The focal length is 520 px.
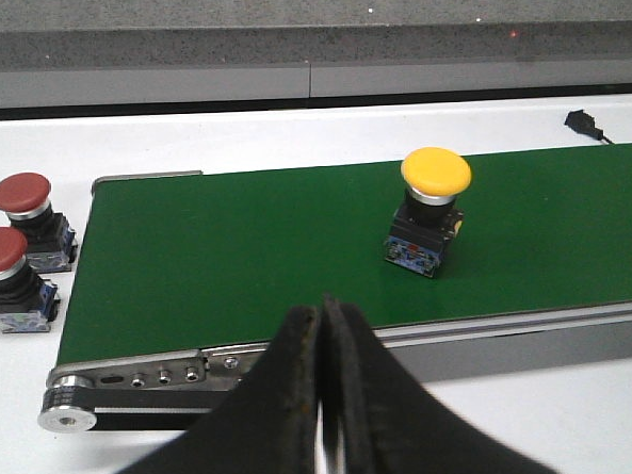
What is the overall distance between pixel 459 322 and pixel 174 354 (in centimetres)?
16.3

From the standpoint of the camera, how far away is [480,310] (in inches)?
12.30

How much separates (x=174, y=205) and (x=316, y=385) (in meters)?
0.295

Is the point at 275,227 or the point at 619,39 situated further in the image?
the point at 619,39

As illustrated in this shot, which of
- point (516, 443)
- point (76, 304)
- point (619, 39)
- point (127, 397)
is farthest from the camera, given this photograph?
point (619, 39)

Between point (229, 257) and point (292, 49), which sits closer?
point (229, 257)

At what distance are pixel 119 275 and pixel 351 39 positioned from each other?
335 millimetres

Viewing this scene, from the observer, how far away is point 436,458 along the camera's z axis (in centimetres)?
6.2

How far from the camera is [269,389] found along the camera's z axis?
80mm

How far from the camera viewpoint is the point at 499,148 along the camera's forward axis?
534mm

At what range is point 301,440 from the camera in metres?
0.068

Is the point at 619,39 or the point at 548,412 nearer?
the point at 548,412

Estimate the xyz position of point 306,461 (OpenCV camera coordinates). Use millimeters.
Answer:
(-1, 28, 68)

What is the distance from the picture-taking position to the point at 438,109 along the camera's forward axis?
580mm

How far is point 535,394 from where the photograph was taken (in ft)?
1.153

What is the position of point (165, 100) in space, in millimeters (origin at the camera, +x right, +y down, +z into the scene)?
(-161, -146, 557)

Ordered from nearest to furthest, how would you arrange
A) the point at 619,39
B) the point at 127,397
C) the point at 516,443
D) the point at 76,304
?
the point at 127,397 < the point at 76,304 < the point at 516,443 < the point at 619,39

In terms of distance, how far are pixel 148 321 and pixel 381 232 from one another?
157mm

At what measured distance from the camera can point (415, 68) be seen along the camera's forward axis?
1.834 ft

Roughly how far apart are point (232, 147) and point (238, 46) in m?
0.099

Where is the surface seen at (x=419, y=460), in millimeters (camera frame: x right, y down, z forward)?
(12, 26, 61)

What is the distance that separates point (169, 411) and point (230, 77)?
14.42 inches

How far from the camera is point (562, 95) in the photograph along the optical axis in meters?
0.611
